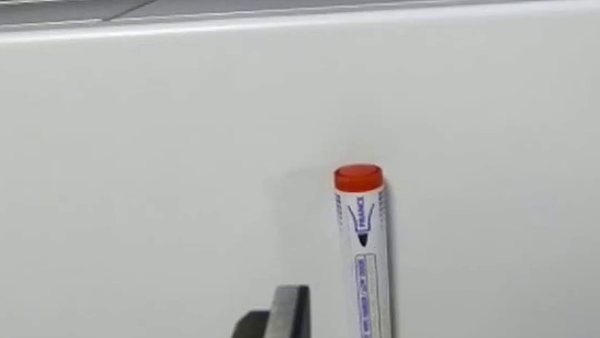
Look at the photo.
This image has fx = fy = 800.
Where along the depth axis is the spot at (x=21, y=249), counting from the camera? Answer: 33.3 centimetres.
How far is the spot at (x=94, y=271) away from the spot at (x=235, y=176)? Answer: 7.2 centimetres.
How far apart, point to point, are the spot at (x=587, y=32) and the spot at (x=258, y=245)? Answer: 15.3 centimetres.
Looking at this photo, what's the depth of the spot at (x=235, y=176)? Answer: 31.9 centimetres.
